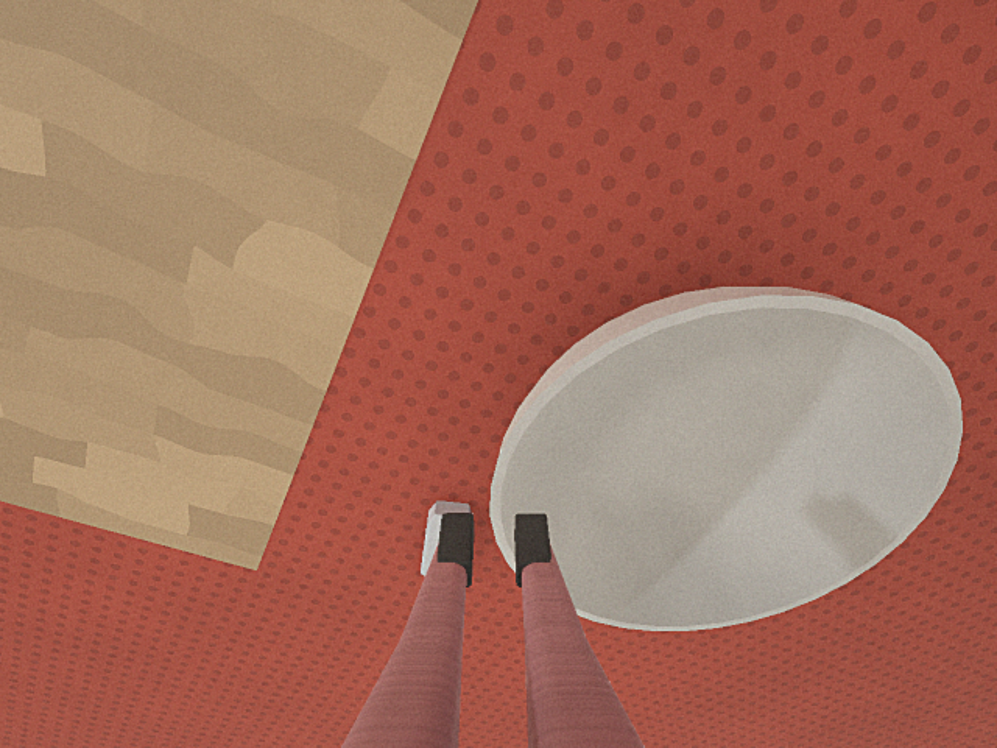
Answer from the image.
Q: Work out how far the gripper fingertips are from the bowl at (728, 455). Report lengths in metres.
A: ~0.11 metres.
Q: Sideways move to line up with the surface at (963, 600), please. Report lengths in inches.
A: Right by 9 inches.
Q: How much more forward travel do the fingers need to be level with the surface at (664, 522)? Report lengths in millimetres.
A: ~52 millimetres.
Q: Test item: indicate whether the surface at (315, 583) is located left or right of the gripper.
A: Left.
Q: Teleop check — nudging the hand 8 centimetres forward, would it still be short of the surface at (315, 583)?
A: No.
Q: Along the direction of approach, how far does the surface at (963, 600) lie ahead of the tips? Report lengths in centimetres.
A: ~7 centimetres.
